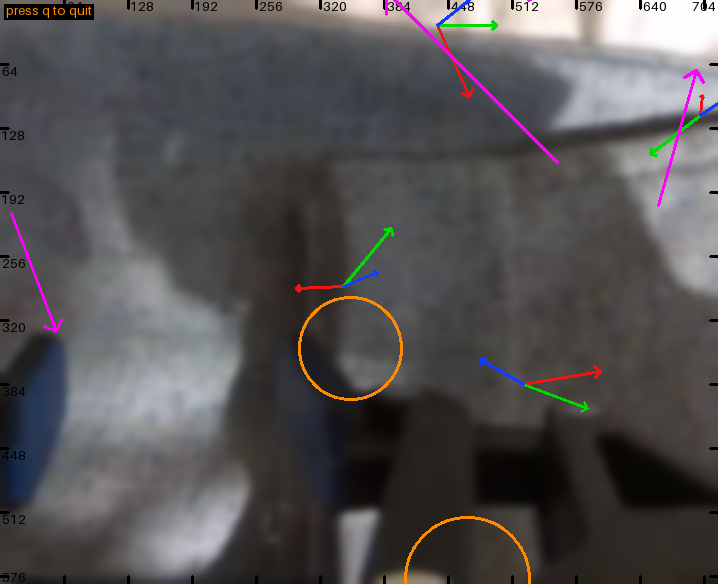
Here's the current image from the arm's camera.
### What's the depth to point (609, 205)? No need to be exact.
24 cm

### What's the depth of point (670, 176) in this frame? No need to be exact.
24 cm

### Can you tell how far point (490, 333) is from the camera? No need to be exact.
22 cm

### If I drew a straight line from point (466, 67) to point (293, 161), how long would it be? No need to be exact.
6 cm

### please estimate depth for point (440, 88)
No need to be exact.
24 cm

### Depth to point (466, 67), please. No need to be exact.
24 cm

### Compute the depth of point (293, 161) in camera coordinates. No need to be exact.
23 cm

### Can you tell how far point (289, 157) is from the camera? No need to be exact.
23 cm

